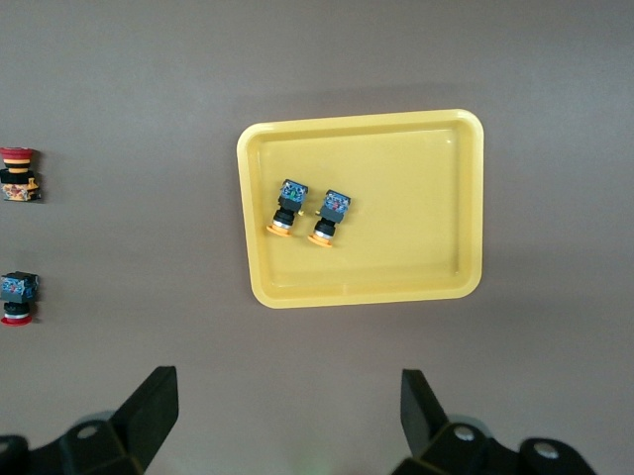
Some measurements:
In the actual world, the spot at [55, 256] is how far from the spot at [378, 421]?
[A] 0.372 m
[B] 0.239 m
[C] 0.579 m
C
In the actual world, the spot at [66, 40] is how far from the spot at [285, 71]?
[A] 0.150 m
[B] 0.305 m
B
In the actual world, the spot at [431, 16] is how far from the spot at [86, 96]?
[A] 1.024 m
[B] 4.484 m
[C] 0.489 m
[D] 2.143 m
C
How far does the spot at [55, 256] lie from the point of view of this shot?
[A] 0.252 m
[B] 0.589 m
[C] 0.386 m
[D] 0.900 m
B
Is the spot at [66, 40] out past 0.3 m from the camera?
[A] No
[B] Yes
B
Can you tell if the spot at [183, 161] is more than 1.1 m away from the camera?
[A] No
[B] Yes
A
